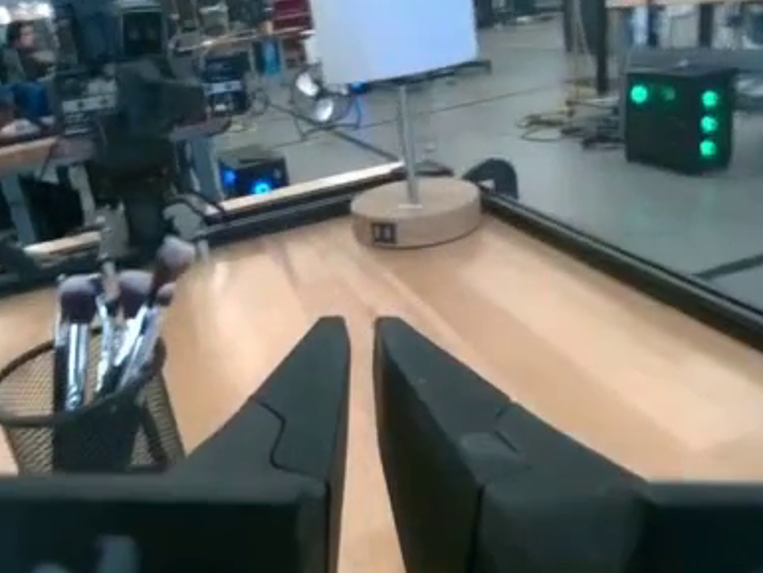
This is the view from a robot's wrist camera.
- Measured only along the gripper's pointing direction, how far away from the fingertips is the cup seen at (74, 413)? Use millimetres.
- 167 mm
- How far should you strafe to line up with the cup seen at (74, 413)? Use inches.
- left 4.8 in
